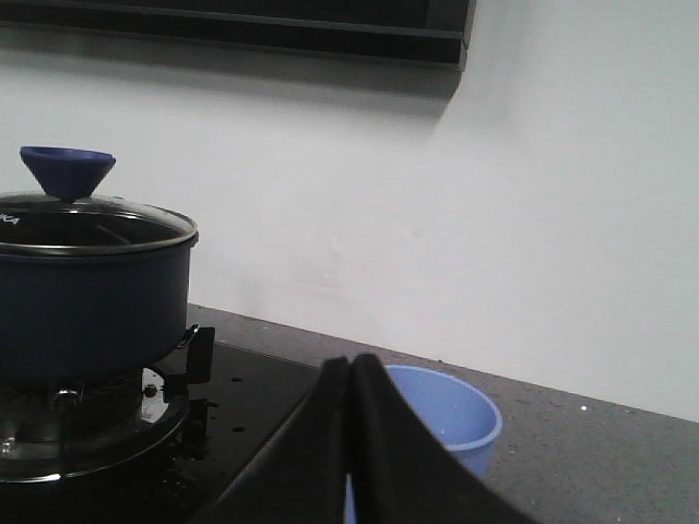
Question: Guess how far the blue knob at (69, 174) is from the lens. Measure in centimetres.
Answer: around 36.1 centimetres

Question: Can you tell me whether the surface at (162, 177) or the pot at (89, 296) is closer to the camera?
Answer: the pot at (89, 296)

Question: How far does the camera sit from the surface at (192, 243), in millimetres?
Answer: around 388 millimetres

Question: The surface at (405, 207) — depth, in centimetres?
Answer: around 58.0 centimetres

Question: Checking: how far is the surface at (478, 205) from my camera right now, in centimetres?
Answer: around 55.8 centimetres

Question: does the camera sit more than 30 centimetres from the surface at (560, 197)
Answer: yes

